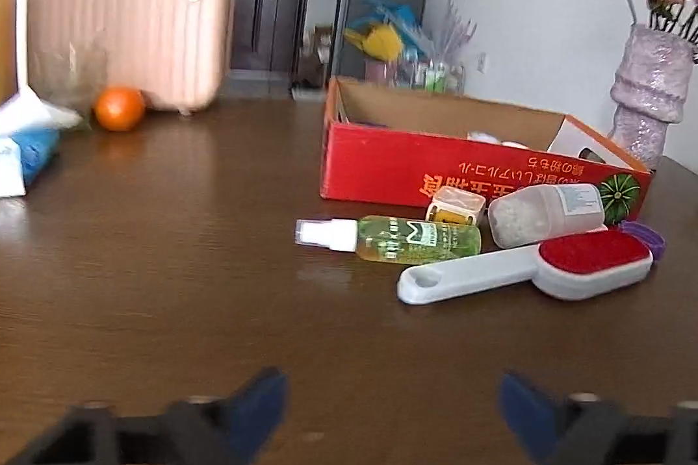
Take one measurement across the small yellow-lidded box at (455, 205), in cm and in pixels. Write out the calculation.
True size: about 4.1 cm
Opposite edges: (430, 202), (482, 210)
Apparent size = sqrt((482 - 430)^2 + (210 - 202)^2) = 53 px
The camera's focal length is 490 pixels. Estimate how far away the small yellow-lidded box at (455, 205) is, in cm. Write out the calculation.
Distance = focal length * true size / apparent size = 490 * 4.1 / 53 = 37.9 cm
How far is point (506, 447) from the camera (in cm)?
21.7
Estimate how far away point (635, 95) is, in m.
0.70
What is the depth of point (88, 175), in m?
0.40
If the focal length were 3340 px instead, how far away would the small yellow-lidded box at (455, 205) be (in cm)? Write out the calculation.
Distance = focal length * true size / apparent size = 3340 * 4.1 / 53 = 258.4 cm
